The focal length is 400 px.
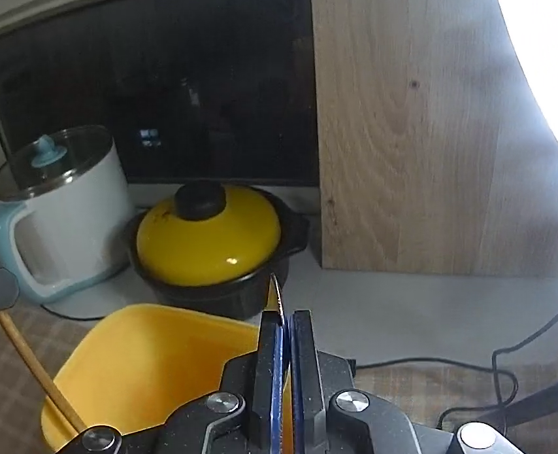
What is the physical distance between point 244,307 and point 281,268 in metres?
0.06

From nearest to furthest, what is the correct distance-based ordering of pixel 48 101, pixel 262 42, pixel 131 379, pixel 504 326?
pixel 131 379 → pixel 504 326 → pixel 262 42 → pixel 48 101

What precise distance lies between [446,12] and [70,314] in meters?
0.50

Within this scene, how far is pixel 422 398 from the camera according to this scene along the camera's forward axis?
306mm

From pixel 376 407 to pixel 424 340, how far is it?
313 mm

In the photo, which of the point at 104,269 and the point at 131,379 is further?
the point at 104,269

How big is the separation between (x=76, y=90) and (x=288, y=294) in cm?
43.0

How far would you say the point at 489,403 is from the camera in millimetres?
288

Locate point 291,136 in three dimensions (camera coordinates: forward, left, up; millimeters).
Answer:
(507, -15, 116)

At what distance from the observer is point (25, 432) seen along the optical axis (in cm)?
29.6

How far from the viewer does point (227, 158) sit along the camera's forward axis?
0.55 meters

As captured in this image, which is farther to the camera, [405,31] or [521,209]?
[521,209]

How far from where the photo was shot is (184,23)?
438 mm

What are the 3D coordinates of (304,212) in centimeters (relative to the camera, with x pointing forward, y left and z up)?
(52.7, -3.3, 1.9)

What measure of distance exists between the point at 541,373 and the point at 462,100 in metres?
0.26

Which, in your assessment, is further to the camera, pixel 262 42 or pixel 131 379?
pixel 262 42

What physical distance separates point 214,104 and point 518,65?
0.36m

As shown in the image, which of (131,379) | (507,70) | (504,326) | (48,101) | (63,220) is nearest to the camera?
(131,379)

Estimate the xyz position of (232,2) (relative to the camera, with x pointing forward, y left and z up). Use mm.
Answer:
(412, 54, 257)

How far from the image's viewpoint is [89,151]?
0.42 metres

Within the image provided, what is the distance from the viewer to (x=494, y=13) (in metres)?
0.28

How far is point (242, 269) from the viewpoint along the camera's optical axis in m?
0.35

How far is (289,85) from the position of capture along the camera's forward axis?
0.47 meters
